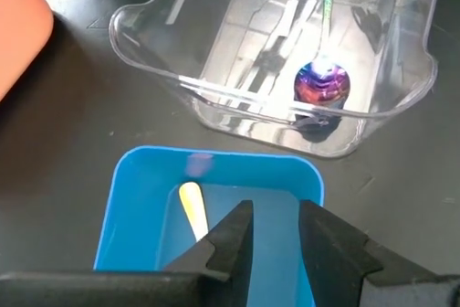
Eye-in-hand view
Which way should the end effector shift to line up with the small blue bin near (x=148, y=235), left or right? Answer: Pretty sure it's left.
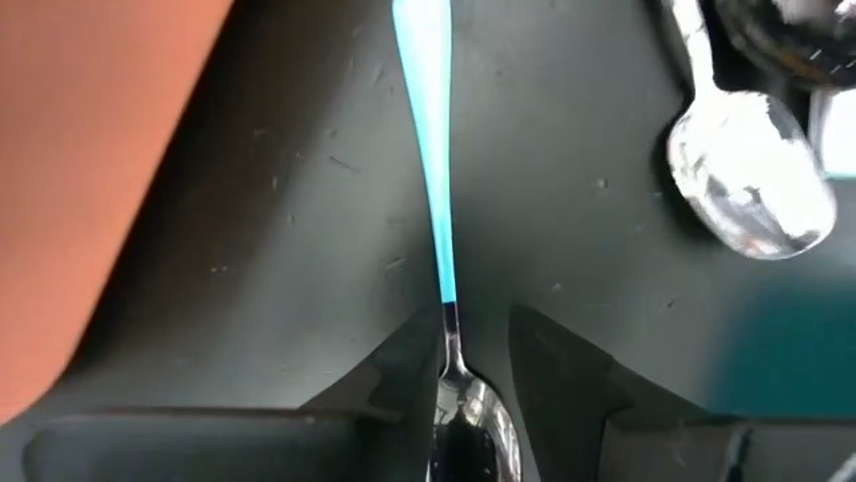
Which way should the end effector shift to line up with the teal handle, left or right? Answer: Pretty sure it's left.
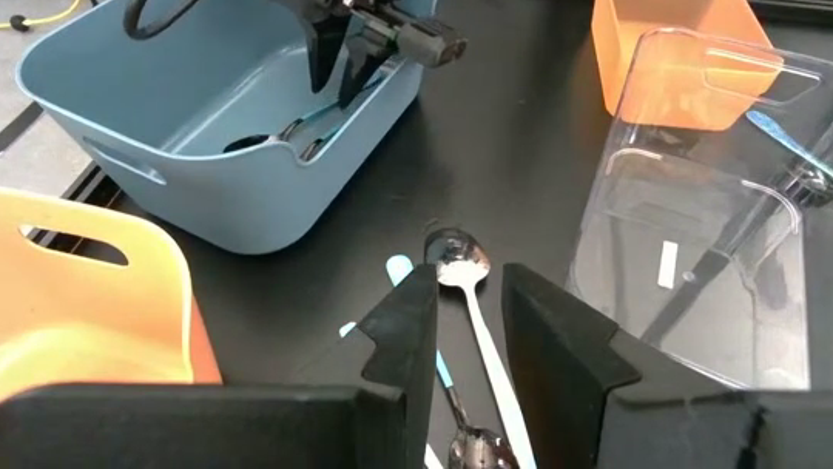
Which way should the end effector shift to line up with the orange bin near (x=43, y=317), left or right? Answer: Pretty sure it's left.
